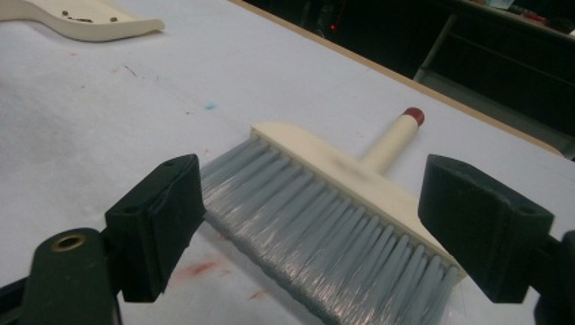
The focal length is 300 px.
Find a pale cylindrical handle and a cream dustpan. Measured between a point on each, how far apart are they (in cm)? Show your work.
Pale cylindrical handle: pixel (384, 152), depth ≈ 23.4 cm
Cream dustpan: pixel (75, 23), depth ≈ 27.4 cm
Difference in the image plane ≈ 30.2 cm
Depth difference = 27.4 − 23.4 = 4.0 cm
Distance = √(difference in the image plane² + depth difference²) = √(30.2² + 4.0²) = 30.5 cm
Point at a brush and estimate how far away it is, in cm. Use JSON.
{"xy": [309, 213], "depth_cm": 17.0}
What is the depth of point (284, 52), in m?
0.40
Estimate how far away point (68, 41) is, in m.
0.28
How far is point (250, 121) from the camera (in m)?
0.25
